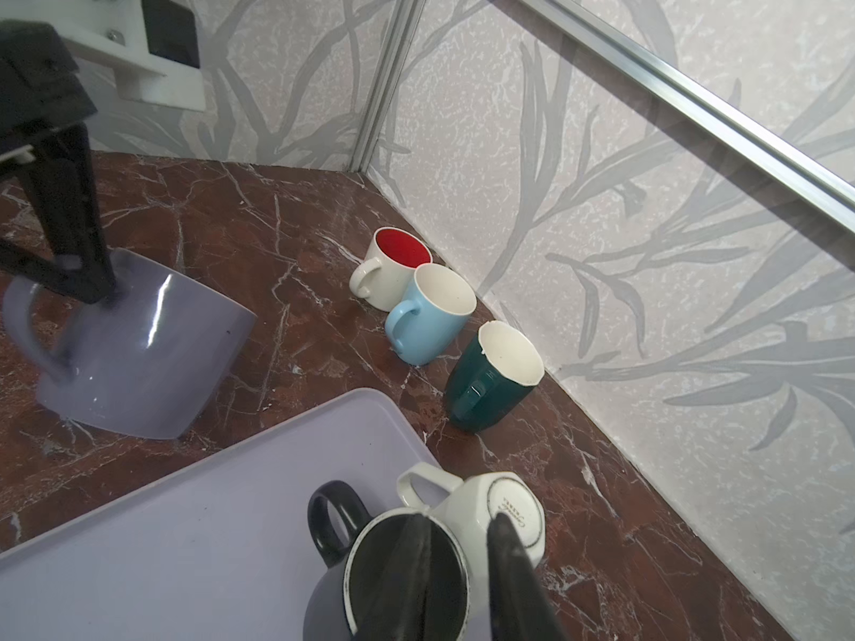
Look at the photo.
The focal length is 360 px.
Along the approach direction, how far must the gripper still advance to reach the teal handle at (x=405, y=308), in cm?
approximately 28.9 cm
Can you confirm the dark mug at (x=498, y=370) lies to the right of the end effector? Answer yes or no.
yes
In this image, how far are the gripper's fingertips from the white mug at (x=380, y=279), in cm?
approximately 40.0 cm
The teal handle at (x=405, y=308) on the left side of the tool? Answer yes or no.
yes
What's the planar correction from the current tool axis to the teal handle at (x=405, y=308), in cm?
left by 4.8 cm and down by 7.3 cm
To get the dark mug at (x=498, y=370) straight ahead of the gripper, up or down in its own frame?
down
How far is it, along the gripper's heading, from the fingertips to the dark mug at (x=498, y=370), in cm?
approximately 23.9 cm
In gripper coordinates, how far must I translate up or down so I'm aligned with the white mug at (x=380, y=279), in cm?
down by 7.6 cm
